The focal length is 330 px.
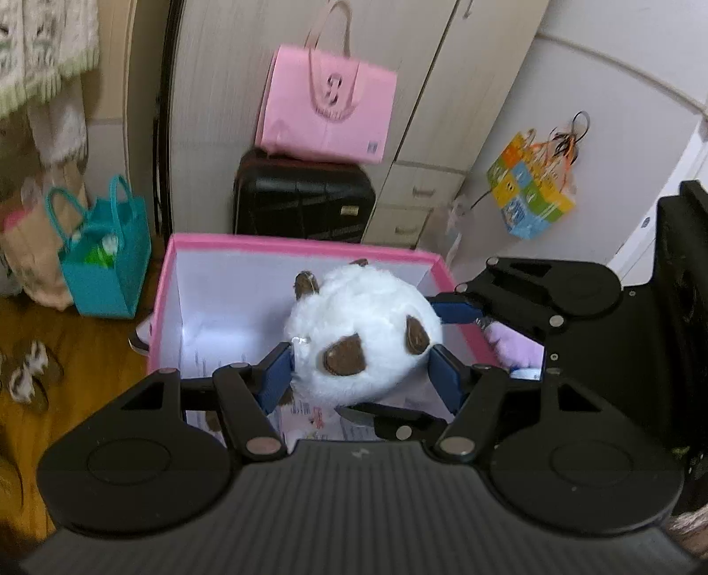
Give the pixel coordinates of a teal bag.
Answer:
(106, 266)

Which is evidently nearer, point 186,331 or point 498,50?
point 186,331

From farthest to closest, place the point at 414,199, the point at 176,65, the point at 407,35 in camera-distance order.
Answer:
the point at 414,199
the point at 407,35
the point at 176,65

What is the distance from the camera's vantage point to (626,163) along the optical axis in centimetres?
60.6

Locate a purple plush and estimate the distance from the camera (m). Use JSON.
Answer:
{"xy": [516, 350], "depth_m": 0.312}

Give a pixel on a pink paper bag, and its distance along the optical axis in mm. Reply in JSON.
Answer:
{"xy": [328, 115], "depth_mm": 725}

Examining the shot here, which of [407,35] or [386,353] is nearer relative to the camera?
[386,353]

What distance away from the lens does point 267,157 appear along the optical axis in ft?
2.558

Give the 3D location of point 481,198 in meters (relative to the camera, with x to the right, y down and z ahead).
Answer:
(0.462, -0.280, 1.159)

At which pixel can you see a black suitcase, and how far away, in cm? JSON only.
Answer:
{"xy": [305, 195], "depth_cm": 76.6}

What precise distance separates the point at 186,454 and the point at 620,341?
15.7 cm

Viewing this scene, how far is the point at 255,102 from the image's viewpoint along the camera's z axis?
0.751 meters

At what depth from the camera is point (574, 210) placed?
2.546 ft

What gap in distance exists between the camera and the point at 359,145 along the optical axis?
2.576 feet

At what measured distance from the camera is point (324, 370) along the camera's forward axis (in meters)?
0.138

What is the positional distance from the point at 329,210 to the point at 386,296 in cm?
68.6

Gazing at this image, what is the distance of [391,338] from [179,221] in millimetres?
995

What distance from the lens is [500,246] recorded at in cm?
106.8

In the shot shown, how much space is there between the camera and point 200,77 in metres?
0.645

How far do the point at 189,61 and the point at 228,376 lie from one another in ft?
2.749

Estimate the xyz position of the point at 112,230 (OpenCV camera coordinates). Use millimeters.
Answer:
(-630, -111, 670)
